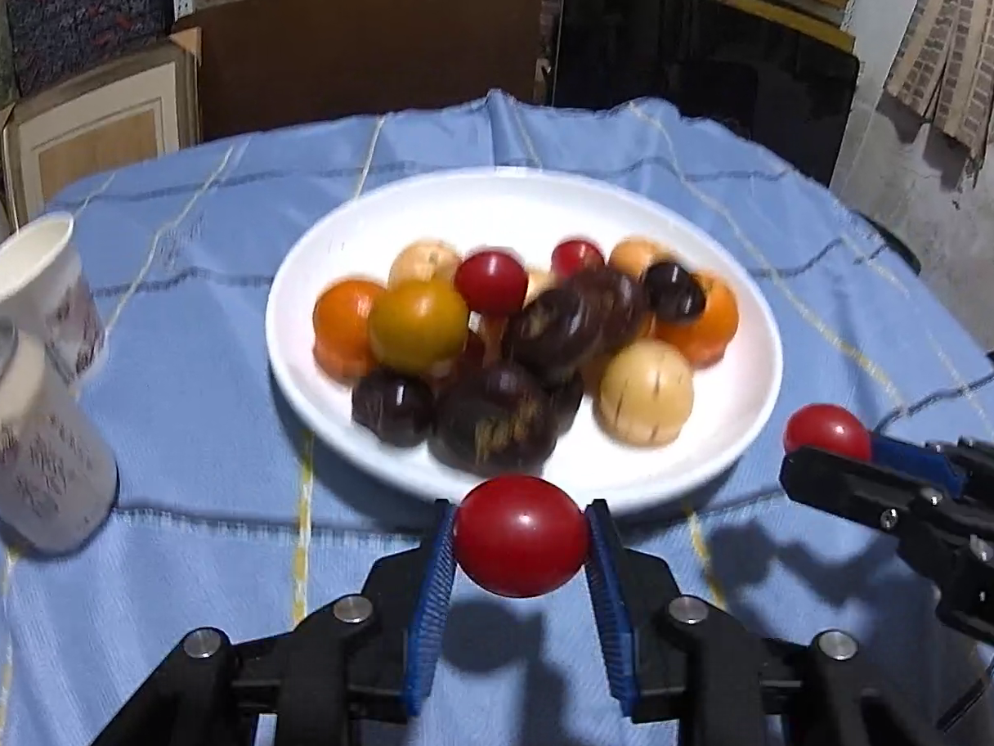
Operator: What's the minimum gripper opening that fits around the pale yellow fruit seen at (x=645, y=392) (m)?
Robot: About 0.043 m.
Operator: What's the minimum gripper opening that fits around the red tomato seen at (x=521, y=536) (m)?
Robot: About 0.030 m.
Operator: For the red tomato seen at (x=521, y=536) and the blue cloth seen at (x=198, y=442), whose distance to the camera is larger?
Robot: I think the blue cloth.
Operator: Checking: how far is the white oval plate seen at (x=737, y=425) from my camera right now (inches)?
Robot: It's 7.8 in away.
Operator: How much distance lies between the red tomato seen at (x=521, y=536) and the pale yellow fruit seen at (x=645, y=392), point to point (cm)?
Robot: It's about 10.8 cm.
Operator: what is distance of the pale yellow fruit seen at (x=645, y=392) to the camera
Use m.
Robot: The depth is 0.194 m.
